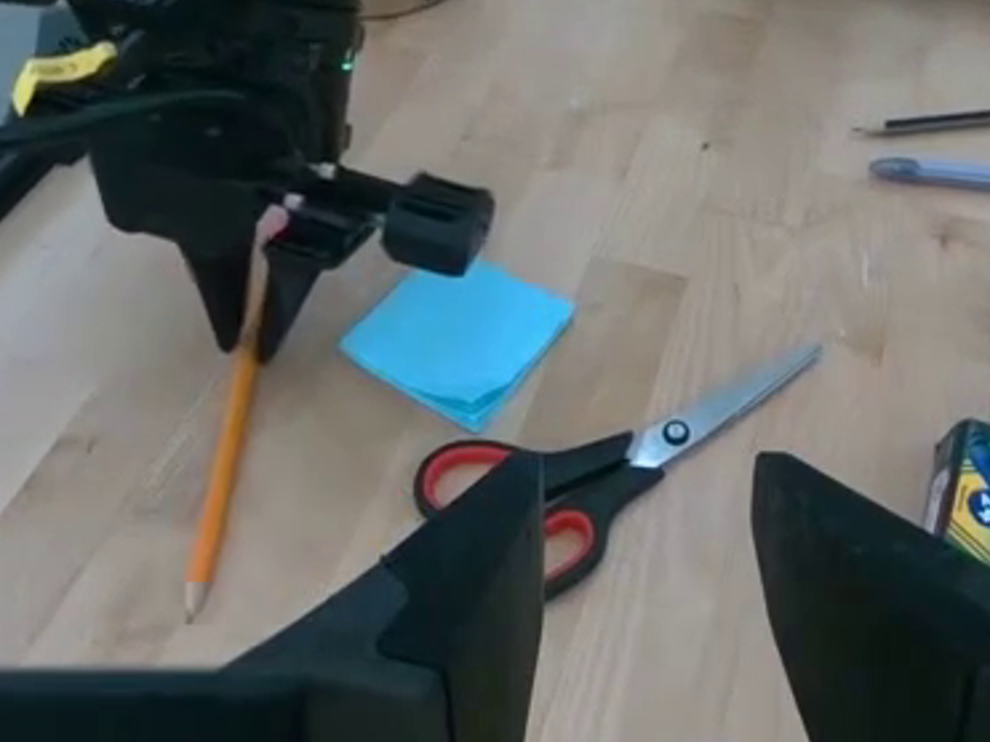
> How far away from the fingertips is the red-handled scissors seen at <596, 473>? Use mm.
237 mm, roughly.
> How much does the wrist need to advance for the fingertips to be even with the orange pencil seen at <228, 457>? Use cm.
Around 22.0 cm to go.
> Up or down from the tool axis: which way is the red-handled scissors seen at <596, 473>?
It's down.
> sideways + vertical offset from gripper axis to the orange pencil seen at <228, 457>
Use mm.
Move 153 mm left and 109 mm down.
